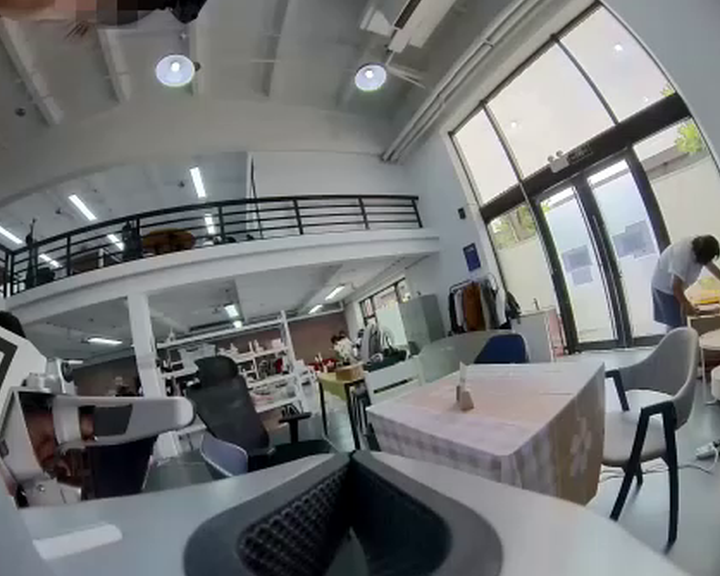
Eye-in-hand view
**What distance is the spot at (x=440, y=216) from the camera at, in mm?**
5098 mm

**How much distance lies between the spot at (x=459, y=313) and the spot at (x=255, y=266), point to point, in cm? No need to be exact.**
341 cm

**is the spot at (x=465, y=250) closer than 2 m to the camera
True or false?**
False

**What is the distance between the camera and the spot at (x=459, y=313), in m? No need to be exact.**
4.33 m

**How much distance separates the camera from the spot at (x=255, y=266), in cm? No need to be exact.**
378 cm

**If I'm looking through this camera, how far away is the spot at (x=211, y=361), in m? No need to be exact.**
1.44 m

